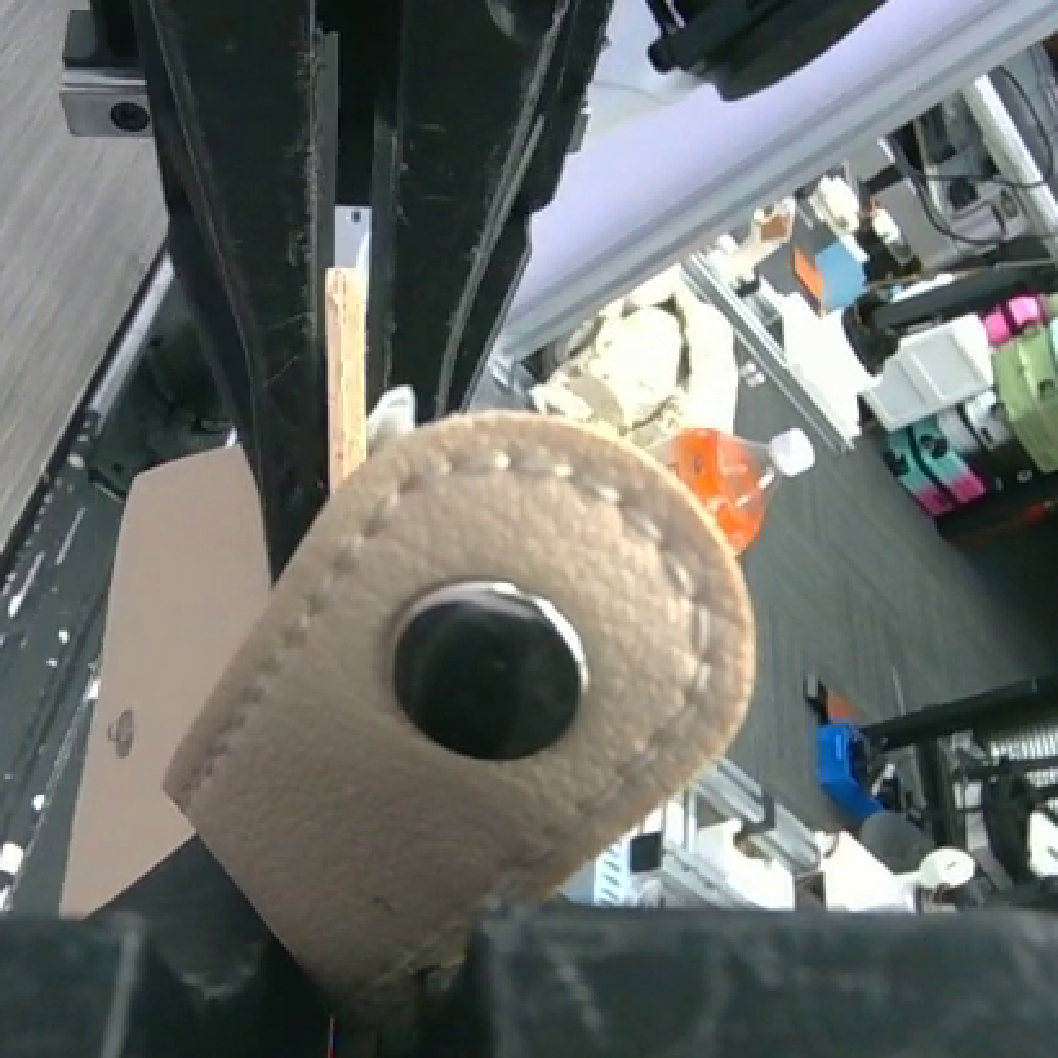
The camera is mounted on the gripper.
For my lab report, what is the width of the tan holder?
=> It's about 2.7 cm across.
The tan holder — depth?
=> The depth is 7.3 cm.
Measure longest side of the tan holder.
=> It's 3.9 cm long.
